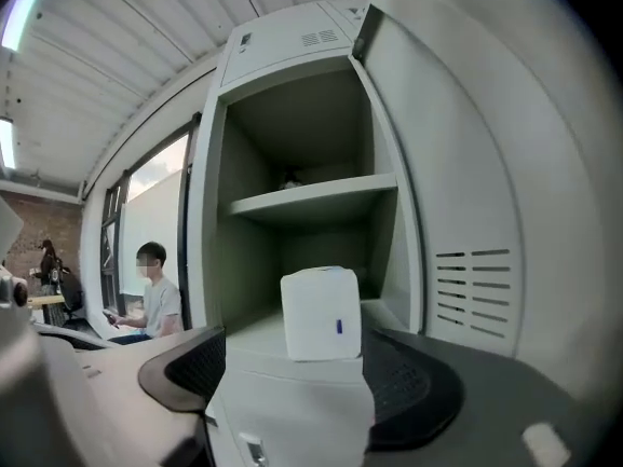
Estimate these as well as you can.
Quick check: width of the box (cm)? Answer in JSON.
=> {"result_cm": 7.6}
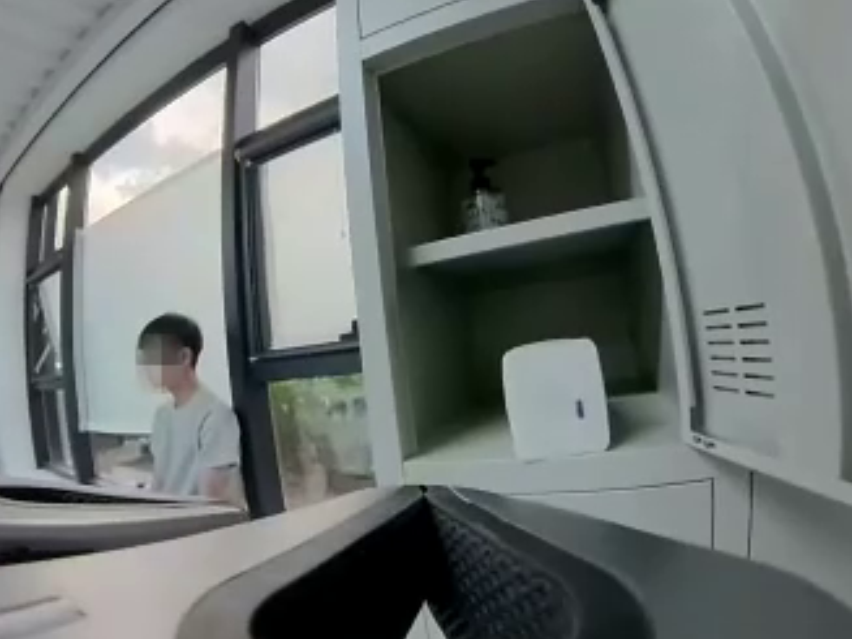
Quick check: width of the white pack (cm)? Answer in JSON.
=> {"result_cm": 8.0}
